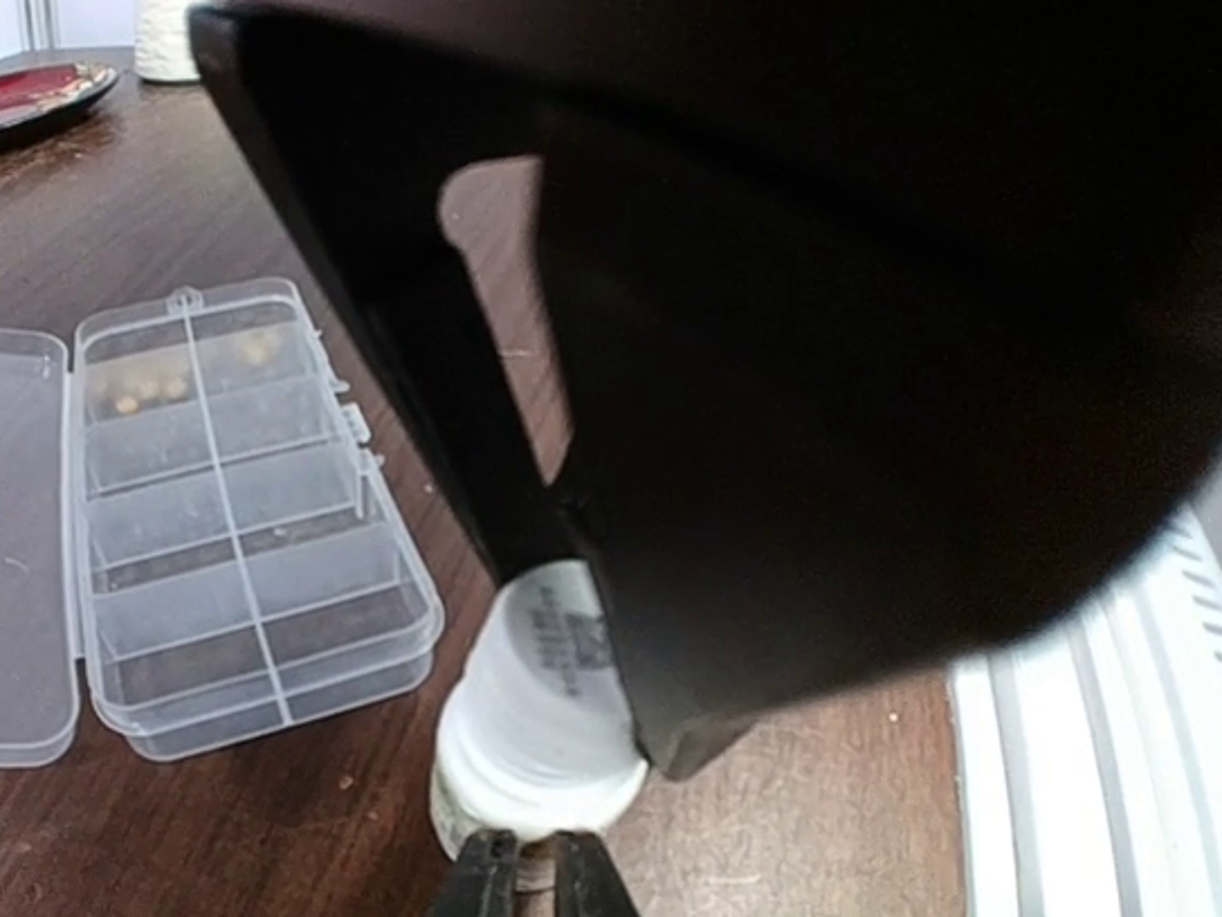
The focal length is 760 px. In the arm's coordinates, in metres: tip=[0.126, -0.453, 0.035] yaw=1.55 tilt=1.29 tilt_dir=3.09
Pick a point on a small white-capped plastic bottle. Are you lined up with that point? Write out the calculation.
Small white-capped plastic bottle: pixel (540, 758)
Going straight down, the gripper lands at: (535, 863)
Offset right in the image ≈ -0.001 m
Offset up in the image ≈ 0.005 m
Image right, in the arm's axes = (cos(yaw), sin(yaw)) = (cos(1.55), sin(1.55)) = (0.021, 1.000)
Image up, in the arm's axes = (-sin(yaw), cos(yaw)) = (-1.000, 0.021)
Move = offset right · image right + offset up · image up = -0.001 · (0.021, 1.000) + 0.005 · (-1.000, 0.021) = (-0.005, -0.001) m
Target = tip + move = (0.126, -0.453) + (-0.005, -0.001) = (0.121, -0.454) m
Distance to move = √((-0.005)² + (-0.001)²) = 0.005 m
Lined up (within 0.02 m)? 0.005 < 0.02, so yes
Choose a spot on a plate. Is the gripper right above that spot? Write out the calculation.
Plate: pixel (46, 111)
Going straight down, the gripper lands at: (535, 863)
Offset right in the image ≈ -0.269 m
Offset up in the image ≈ 0.334 m
Image right, in the arm's axes = (cos(yaw), sin(yaw)) = (cos(1.55), sin(1.55)) = (0.021, 1.000)
Image up, in the arm's axes = (-sin(yaw), cos(yaw)) = (-1.000, 0.021)
Move = offset right · image right + offset up · image up = -0.269 · (0.021, 1.000) + 0.334 · (-1.000, 0.021) = (-0.340, -0.262) m
Target = tip + move = (0.126, -0.453) + (-0.340, -0.262) = (-0.214, -0.715) m
Distance to move = √((-0.340)² + (-0.262)²) = 0.429 m
Lined up (within 0.02 m)? 0.429 ≥ 0.02, so no
